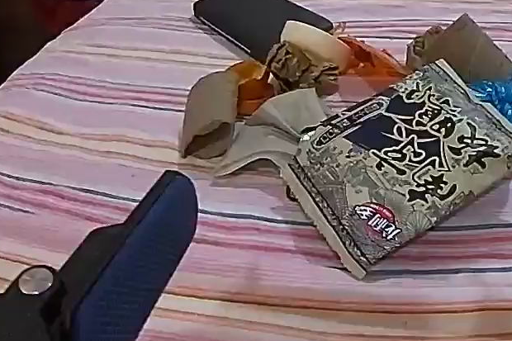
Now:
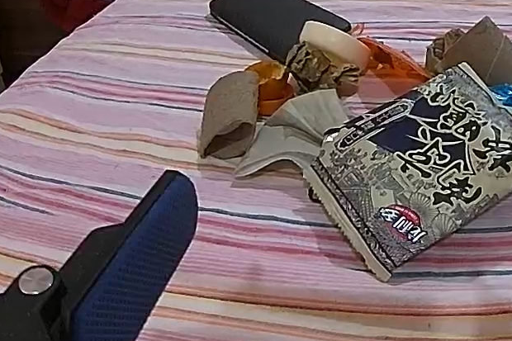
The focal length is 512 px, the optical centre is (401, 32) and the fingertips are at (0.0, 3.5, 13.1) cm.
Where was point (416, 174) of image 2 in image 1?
[391, 171]
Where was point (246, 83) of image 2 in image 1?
[226, 83]
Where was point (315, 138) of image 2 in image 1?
[293, 137]
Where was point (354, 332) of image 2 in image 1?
[331, 330]
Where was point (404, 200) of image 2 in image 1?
[379, 197]
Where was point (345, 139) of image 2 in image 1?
[321, 137]
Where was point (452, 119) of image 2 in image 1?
[427, 116]
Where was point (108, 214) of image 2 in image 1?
[90, 214]
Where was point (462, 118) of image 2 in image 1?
[437, 115]
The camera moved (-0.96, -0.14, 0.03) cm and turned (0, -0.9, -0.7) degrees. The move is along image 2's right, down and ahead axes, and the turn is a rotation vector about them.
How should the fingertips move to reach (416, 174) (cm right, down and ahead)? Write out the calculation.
In image 1: (391, 171)
Lens distortion: small
With the camera's turn undone = (391, 171) rotated by (0, 0.9, 0.7) degrees = (397, 171)
Parallax in x = 397 - 416 = -19 px
Pixels from centre = 397 - 401 = -4 px
Depth = (focal length · move right - pixels from centre · move ahead) / parallax = (512 · (-0.96) - (-4) · 0.03) / (-19) = (-491.52 - (-0.12)) / (-19) = -491.4 / (-19) = 25.9 cm
Right of the camera ≈ 0.8 cm
Down from the camera ≈ 7.4 cm
From the fingertips = (right, down, depth) - fingertips = (0.8, 7.4, 25.9) - (0.0, 3.5, 13.1) = (0.8, 3.9, 12.8) cm
If I closed now, would that point be between the fingertips? no
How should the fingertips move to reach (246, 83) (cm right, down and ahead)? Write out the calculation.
In image 1: (226, 83)
Lens distortion: too large to triangulate
Depth ≈ 33.9 cm
Right of the camera ≈ -10.7 cm
Down from the camera ≈ 3.5 cm
From the fingertips = (right, down, depth) - fingertips = (-10.7, 3.5, 33.9) - (0.0, 3.5, 13.1) = (-10.7, 0.0, 20.8) cm
If I closed now, would that point be between the fingertips? no
